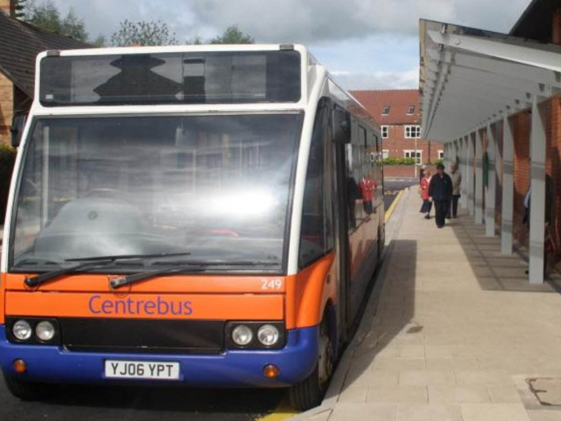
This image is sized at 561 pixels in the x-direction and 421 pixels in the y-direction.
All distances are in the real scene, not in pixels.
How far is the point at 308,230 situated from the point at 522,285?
244 inches

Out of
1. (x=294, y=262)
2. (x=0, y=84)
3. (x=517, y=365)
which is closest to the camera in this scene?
(x=294, y=262)

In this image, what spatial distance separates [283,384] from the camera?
189 inches

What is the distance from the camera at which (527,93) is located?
401 inches

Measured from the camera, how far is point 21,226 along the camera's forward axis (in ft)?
16.7

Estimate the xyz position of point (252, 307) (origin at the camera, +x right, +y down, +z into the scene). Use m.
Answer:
(-0.17, 0.61, 4.65)

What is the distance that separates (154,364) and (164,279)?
0.56 metres

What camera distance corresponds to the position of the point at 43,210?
16.9 ft

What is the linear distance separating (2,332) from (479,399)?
3302 millimetres

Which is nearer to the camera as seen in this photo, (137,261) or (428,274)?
(137,261)

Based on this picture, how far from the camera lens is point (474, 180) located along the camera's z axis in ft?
72.2

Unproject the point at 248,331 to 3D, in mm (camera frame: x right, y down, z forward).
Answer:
(-204, 758, 4684)

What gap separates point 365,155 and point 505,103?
12.4ft

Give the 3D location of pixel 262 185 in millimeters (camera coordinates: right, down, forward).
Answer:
(-123, -163, 4953)

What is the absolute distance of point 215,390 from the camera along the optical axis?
5864 millimetres

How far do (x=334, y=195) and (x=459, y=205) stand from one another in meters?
24.5

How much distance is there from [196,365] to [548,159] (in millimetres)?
9594

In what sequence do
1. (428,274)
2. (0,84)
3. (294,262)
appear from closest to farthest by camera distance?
(294,262) < (428,274) < (0,84)

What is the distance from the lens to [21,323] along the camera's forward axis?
491 cm

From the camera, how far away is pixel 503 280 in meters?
10.8

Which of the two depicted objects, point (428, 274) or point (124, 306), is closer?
point (124, 306)

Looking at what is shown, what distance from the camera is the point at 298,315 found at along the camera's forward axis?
4742 mm

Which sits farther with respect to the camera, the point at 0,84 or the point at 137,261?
the point at 0,84
